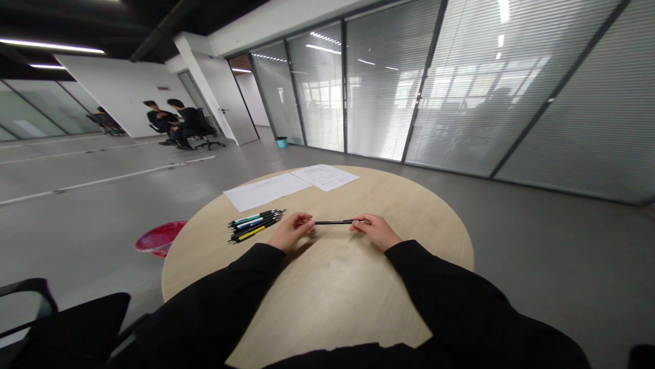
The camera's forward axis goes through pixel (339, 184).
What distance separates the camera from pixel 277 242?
357mm

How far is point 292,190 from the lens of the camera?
67.6 cm

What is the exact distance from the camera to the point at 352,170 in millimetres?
861

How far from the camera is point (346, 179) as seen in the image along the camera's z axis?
75.3cm

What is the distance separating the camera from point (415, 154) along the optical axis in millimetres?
2795

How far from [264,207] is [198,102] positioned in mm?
8510

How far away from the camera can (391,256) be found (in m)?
0.35

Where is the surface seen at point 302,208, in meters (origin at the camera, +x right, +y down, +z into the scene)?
(-0.128, 0.108, 0.566)

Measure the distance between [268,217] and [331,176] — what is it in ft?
1.27

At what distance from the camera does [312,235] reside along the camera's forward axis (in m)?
0.45

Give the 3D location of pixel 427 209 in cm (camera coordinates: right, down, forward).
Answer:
(29.2, 10.8, 54.4)

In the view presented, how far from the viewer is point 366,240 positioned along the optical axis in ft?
1.43

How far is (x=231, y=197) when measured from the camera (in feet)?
2.09

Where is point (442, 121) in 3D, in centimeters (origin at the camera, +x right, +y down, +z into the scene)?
(280.0, -228.9, 443.5)
